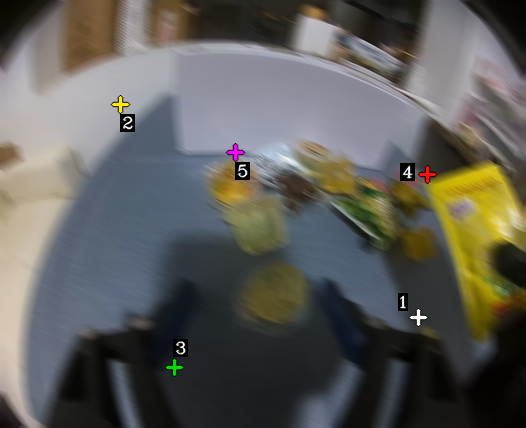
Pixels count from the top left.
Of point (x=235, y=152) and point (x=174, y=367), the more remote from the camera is point (x=235, y=152).
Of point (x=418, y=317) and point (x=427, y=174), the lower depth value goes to point (x=418, y=317).
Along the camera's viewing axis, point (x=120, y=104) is 37.3 cm out.
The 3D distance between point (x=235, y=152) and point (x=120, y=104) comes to 45.5 cm.
